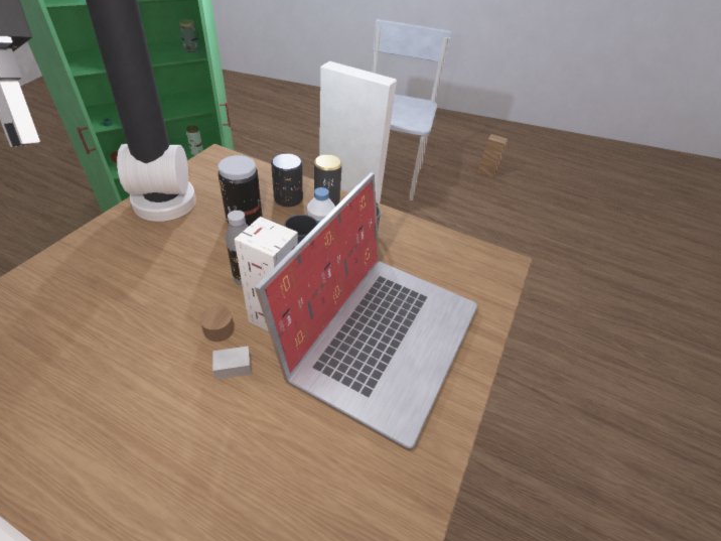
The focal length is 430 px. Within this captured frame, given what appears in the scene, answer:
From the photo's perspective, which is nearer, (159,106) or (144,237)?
(159,106)

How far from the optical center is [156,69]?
85.48 inches

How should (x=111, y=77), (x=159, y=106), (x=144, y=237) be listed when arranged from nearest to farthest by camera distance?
1. (x=111, y=77)
2. (x=159, y=106)
3. (x=144, y=237)

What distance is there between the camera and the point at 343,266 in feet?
2.600

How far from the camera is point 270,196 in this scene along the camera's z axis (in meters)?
1.096

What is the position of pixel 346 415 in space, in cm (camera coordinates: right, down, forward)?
(-2.2, 23.6, 68.9)

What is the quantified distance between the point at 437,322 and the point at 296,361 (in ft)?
0.938

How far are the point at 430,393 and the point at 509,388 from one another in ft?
3.909

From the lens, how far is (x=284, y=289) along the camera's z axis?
636 millimetres

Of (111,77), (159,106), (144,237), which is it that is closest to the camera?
(111,77)

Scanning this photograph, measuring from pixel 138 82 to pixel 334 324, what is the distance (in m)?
0.604

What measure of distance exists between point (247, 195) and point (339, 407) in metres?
0.506

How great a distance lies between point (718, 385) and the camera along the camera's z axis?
1.864 m

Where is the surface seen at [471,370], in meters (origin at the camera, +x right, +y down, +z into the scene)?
(0.203, 0.183, 0.776)

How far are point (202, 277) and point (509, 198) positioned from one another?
91.20 inches

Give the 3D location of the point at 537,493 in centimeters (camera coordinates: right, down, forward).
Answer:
(61.7, 77.8, 148.1)

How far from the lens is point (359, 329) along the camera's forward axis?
80.3 centimetres

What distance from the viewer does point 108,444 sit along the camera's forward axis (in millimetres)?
631

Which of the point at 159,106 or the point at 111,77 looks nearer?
the point at 111,77

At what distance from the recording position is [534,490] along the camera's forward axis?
1488mm

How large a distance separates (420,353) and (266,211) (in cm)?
53.1

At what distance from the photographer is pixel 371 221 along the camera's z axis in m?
0.848
